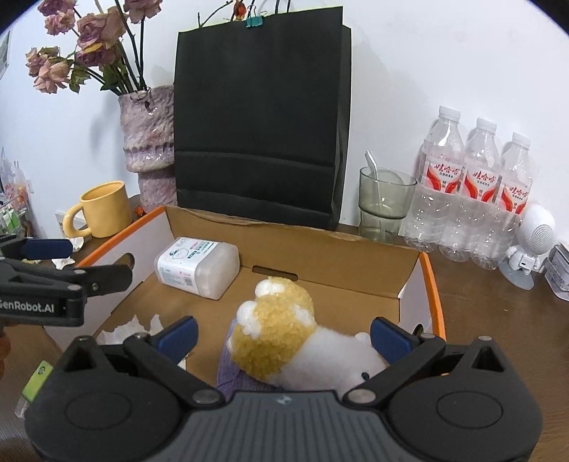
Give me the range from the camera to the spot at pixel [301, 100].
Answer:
~26.7 cm
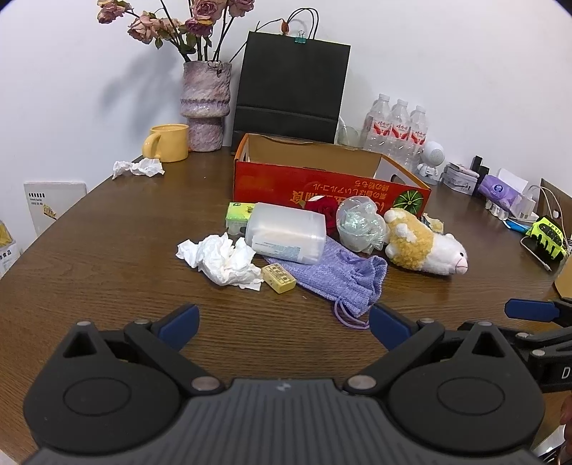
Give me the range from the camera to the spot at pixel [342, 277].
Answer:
~25.7 cm
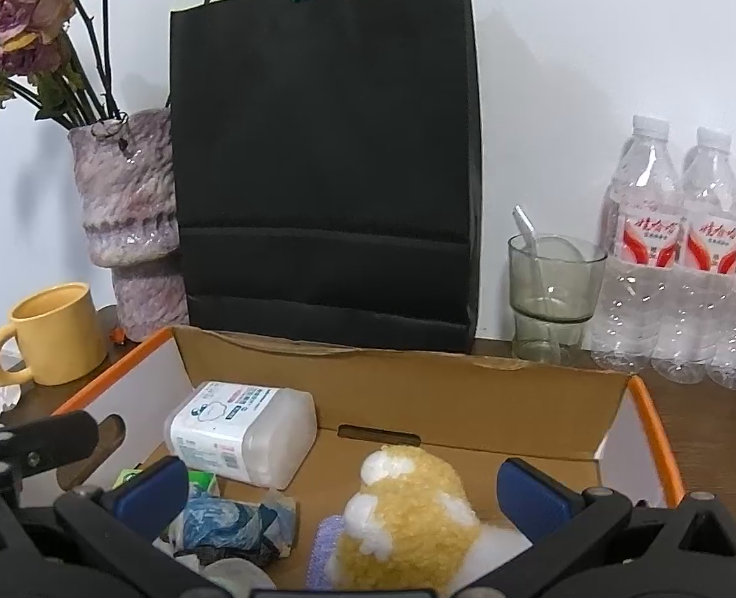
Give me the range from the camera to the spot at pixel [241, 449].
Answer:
~25.5 cm
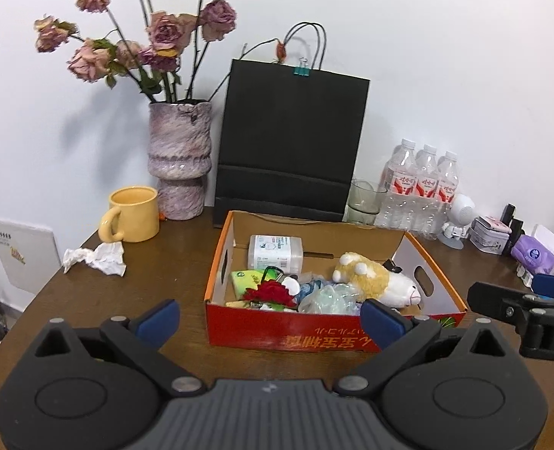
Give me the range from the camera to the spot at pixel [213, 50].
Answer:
~51.2 cm
